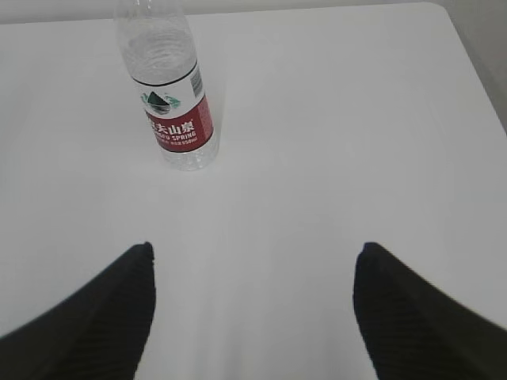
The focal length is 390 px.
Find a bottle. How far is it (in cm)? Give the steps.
Pixel: (168, 89)
Endpoints: (138, 90), (199, 71)
Apparent size = √((199 - 138)² + (90 - 71)²) = 64 px
Physical size ≈ 5.6 cm
Depth = focal length · physical size / apparent size = 390 · 5.6 / 64 = 34.1 cm
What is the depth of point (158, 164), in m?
0.437
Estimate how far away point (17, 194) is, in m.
0.424
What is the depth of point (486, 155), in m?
0.415
